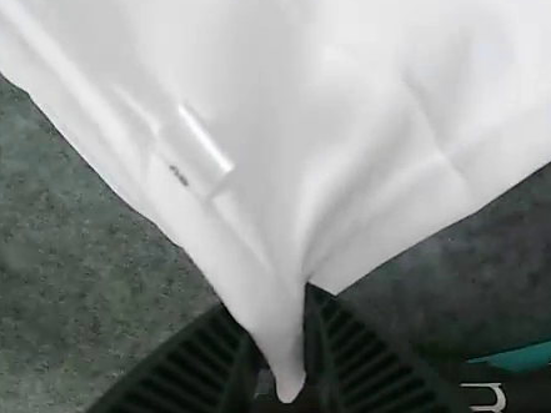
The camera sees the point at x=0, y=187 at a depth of 8.2 in.
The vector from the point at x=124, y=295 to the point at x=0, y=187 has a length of 2.3 in.
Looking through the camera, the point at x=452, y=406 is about 3.5 in away.
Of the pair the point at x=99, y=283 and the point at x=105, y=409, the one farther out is the point at x=99, y=283.
